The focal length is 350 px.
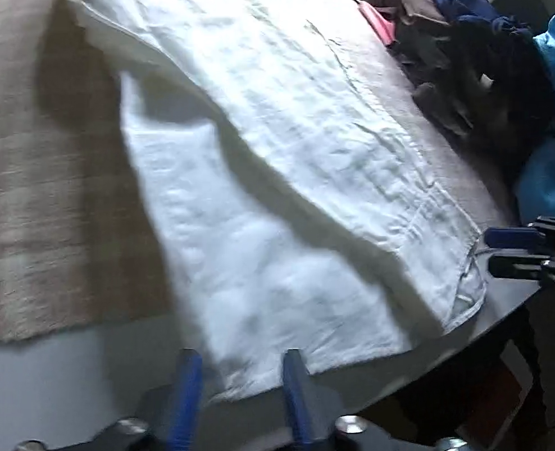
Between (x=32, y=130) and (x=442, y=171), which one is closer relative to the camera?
(x=32, y=130)

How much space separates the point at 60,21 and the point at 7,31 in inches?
1.92

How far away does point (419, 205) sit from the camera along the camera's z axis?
0.827 ft

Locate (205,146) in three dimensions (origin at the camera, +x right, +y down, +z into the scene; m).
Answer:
(-0.039, -0.044, 0.186)

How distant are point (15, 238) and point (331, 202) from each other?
0.18 metres

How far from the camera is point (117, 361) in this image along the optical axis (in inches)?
5.64

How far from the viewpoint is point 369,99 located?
306mm

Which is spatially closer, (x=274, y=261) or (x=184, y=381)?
(x=184, y=381)

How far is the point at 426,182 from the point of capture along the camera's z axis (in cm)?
26.7

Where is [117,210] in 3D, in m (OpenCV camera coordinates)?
(-0.086, -0.010, 0.174)

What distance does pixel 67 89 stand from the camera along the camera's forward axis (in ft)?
0.63

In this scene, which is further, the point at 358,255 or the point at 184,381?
the point at 358,255

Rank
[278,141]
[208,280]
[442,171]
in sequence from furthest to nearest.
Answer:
[442,171], [278,141], [208,280]

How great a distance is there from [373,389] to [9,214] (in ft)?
0.78

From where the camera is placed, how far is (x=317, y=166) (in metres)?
0.22

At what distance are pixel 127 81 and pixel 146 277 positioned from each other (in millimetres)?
117

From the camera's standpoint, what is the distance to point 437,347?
0.23 m

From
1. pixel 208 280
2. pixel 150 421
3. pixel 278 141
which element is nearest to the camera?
pixel 150 421

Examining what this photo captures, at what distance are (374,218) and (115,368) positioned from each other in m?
0.18

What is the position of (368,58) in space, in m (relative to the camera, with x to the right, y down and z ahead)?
(0.111, -0.200, 0.368)

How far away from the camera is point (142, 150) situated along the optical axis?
163 mm

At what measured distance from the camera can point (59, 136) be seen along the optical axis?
0.579ft

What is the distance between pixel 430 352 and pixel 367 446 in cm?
18.8
